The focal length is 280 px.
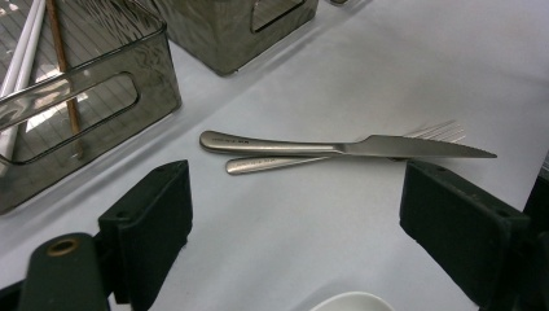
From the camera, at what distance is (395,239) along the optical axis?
202mm

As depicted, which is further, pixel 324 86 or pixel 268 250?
pixel 324 86

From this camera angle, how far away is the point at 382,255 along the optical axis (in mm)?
195

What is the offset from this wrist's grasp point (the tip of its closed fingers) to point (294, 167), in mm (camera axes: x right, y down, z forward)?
(6, 2, 109)

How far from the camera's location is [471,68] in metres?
0.309

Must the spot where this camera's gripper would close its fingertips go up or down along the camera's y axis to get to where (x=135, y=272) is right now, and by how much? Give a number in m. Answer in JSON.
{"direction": "down", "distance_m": 0.020}

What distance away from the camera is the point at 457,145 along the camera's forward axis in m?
0.222

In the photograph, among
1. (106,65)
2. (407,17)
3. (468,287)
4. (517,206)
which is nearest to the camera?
(468,287)

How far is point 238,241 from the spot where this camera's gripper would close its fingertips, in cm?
9.7

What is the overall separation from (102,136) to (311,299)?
0.179 m

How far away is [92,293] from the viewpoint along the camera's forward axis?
1.92 inches

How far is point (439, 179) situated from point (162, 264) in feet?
0.270

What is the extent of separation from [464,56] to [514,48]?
7.5 centimetres

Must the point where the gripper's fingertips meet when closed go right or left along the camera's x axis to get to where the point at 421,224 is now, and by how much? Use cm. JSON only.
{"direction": "right", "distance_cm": 3.7}

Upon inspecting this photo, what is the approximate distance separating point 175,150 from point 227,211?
0.213ft

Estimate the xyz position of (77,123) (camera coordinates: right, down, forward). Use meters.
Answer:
(-0.152, -0.025, 0.215)

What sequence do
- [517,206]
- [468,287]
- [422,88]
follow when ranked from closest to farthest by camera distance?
[468,287] < [517,206] < [422,88]

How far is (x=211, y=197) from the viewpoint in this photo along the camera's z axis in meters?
0.203

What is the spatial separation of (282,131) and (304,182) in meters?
0.049

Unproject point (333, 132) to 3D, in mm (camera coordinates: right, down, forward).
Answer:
(51, -20, 244)

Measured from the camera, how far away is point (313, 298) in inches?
6.96

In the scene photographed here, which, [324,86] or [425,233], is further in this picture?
[324,86]

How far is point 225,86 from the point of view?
0.847 ft

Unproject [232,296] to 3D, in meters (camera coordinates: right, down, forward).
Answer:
(-0.026, 0.086, 0.172)

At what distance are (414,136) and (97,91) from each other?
28.0 centimetres

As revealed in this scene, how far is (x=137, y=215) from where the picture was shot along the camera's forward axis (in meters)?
0.066

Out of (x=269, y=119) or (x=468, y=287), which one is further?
(x=269, y=119)
